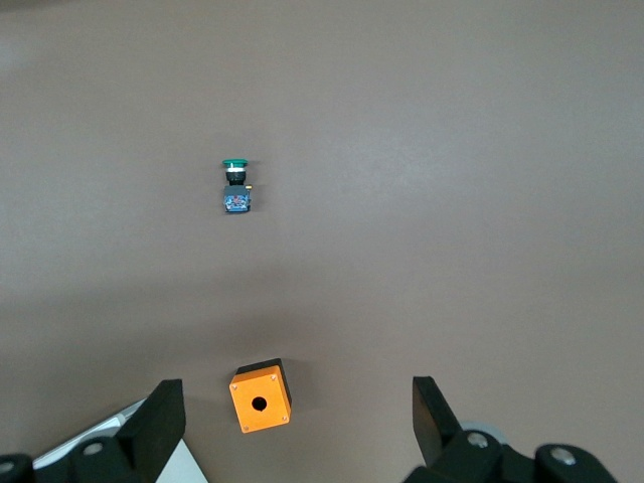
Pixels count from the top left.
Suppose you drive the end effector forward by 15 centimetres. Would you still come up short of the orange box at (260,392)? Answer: Yes
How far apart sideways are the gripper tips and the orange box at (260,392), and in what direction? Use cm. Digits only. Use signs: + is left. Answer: 7.9
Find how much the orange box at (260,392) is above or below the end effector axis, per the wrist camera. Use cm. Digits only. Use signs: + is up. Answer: -20.2
